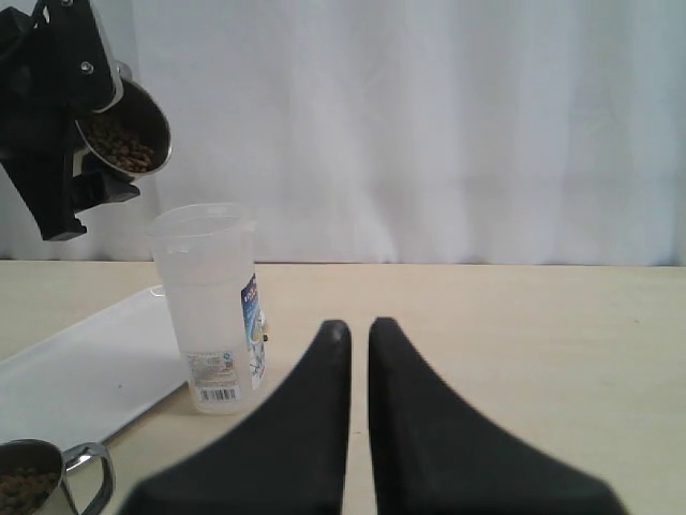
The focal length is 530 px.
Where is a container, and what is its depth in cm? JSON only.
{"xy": [200, 241], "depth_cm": 38.0}
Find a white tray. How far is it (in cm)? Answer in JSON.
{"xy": [72, 388], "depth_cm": 50.3}
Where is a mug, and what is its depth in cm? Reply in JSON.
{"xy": [34, 467], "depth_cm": 32.6}
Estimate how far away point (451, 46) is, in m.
0.604
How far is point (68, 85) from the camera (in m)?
0.269
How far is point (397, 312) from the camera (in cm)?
59.0
